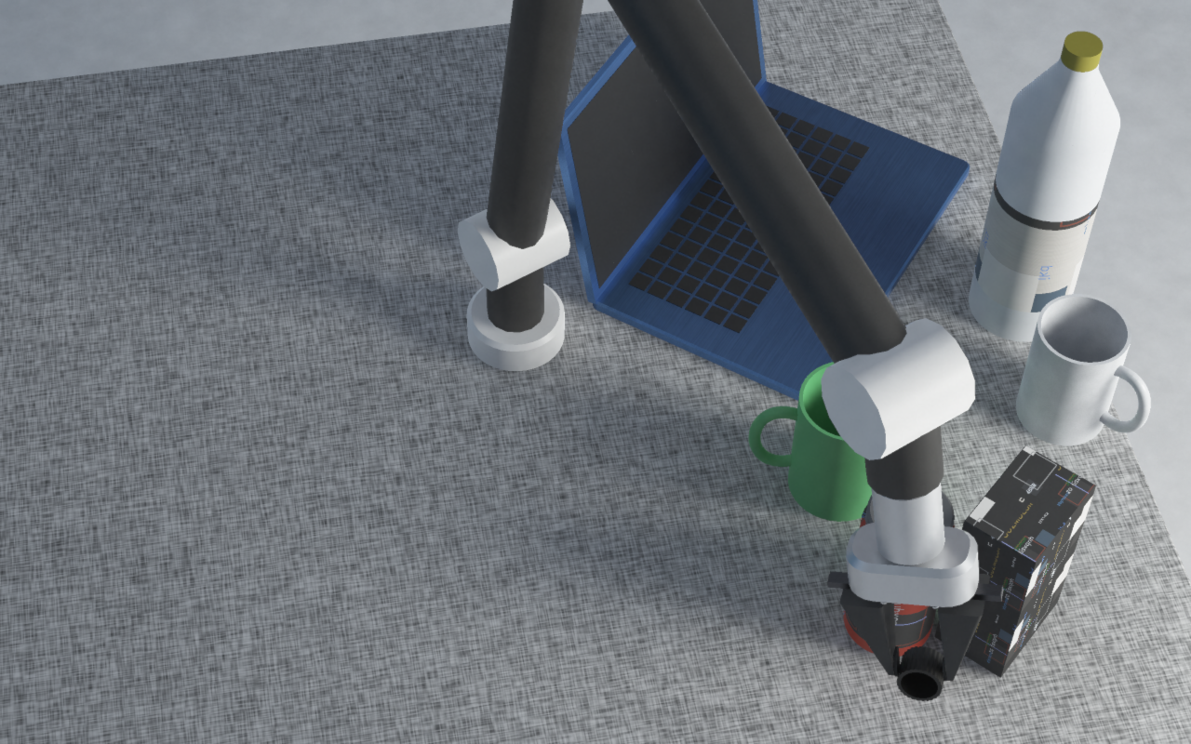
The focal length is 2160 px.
Euclidean distance the bottle near [1045, 192] to point [926, 371] (metres) = 0.49
the cap near [921, 673] depth from viewpoint (metres) = 1.50
point [926, 371] distance from lens (metres) = 1.31
the bottle near [1045, 192] z distance from camera (metres) = 1.75
